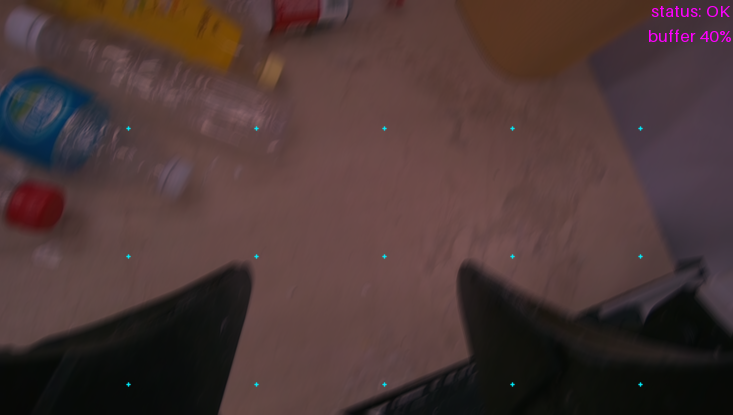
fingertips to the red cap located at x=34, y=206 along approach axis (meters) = 0.081
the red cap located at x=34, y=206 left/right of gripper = left
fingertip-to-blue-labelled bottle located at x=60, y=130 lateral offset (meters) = left: 0.202
